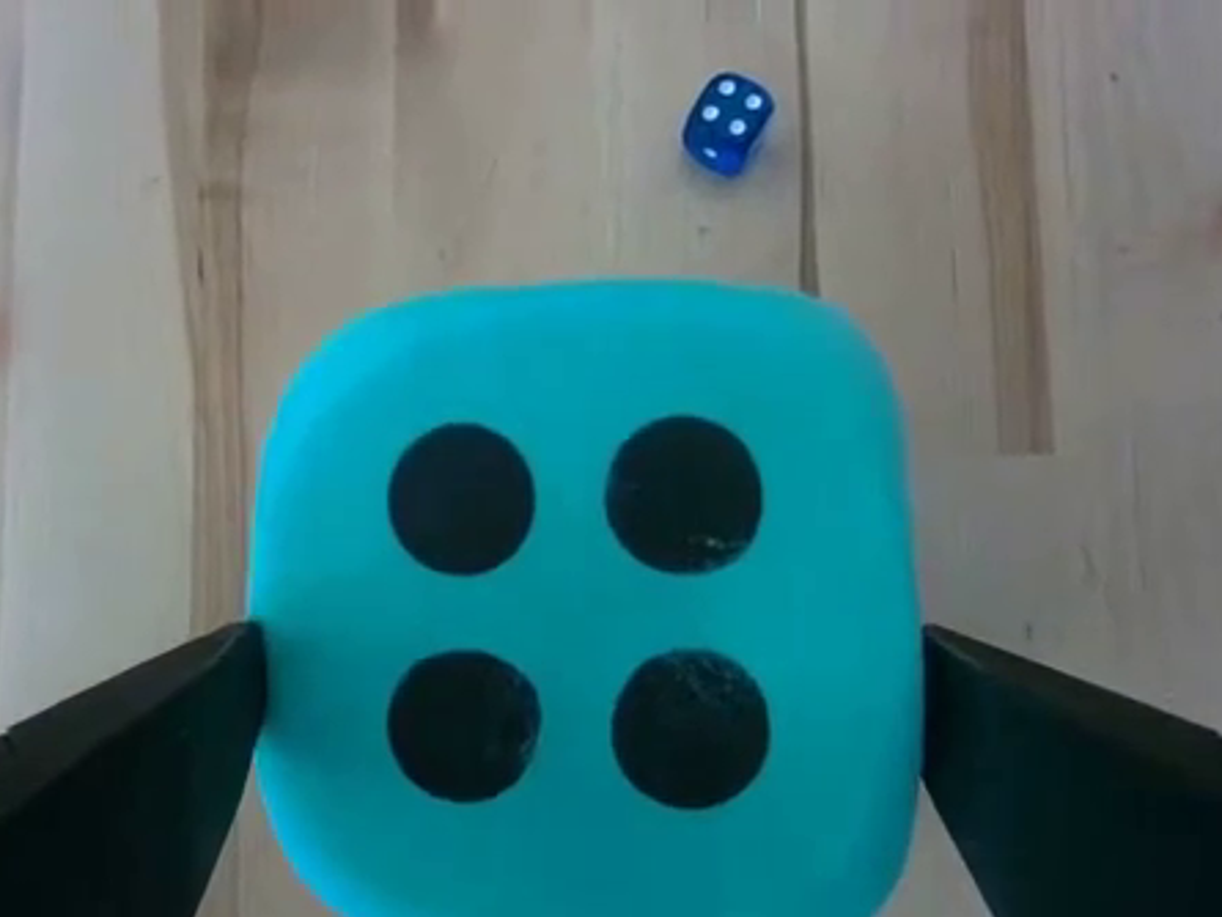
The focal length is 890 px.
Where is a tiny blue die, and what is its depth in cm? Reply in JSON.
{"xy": [731, 108], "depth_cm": 17.1}
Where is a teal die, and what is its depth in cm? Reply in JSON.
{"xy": [586, 602], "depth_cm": 10.4}
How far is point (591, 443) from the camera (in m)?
0.106
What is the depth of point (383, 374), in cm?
10.9
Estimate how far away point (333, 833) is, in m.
0.104
